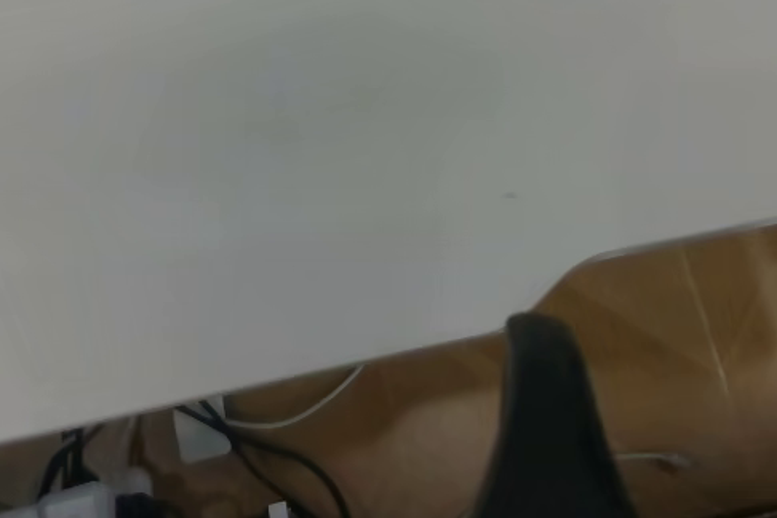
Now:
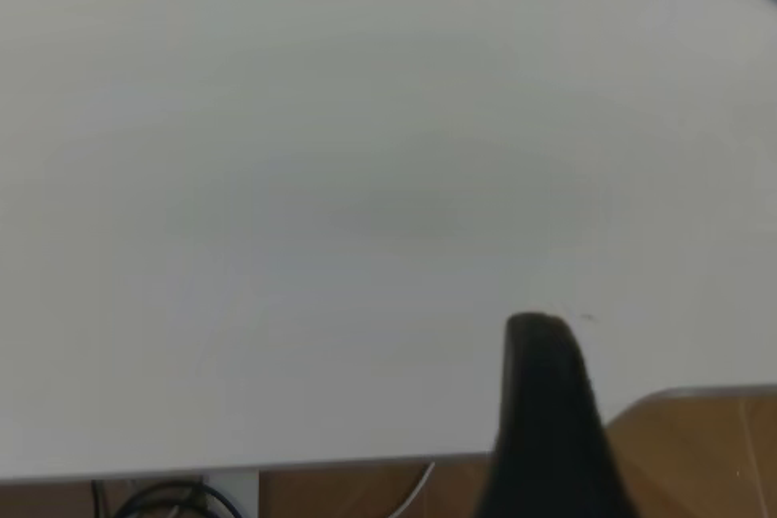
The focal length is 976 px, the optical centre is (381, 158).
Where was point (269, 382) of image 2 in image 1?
[199, 312]
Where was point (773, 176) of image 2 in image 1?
[682, 21]
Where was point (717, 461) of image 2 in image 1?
[653, 273]
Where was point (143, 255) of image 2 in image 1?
[42, 201]
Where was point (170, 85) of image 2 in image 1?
[37, 12]
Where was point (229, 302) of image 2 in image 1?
[144, 237]
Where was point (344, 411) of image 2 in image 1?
[281, 329]
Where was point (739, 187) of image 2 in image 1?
[649, 37]
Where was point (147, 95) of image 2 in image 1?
[15, 26]
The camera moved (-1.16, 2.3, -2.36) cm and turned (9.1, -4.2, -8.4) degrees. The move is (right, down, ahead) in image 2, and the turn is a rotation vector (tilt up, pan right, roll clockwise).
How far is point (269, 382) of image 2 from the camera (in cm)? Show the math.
Match in image 1: (199, 312)
Lens distortion: small
Without the rotation = (199, 312) rotated by (-9.1, 4.2, 8.4) degrees = (234, 449)
Shift in y = 449 - 382 = 67 px
Pixels from centre = 449 - 158 = 291 px
Depth = (focal length * move down - pixels from centre * move ahead) / shift = (976 * 2.3 - 291 * (-2.36)) / 67 = (2244.8 - (-686.76)) / 67 = 2931.56 / 67 = 43.8 cm
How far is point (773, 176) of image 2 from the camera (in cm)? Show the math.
Match in image 1: (682, 21)
Lens distortion: small
Without the rotation = (682, 21) rotated by (-9.1, 4.2, 8.4) degrees = (766, 226)
Shift in y = 226 - 176 = 50 px
Pixels from centre = 226 - 158 = 68 px
Depth = (focal length * move down - pixels from centre * move ahead) / shift = (976 * 2.3 - 68 * (-2.36)) / 50 = (2244.8 - (-160.48)) / 50 = 2405.28 / 50 = 48.1 cm
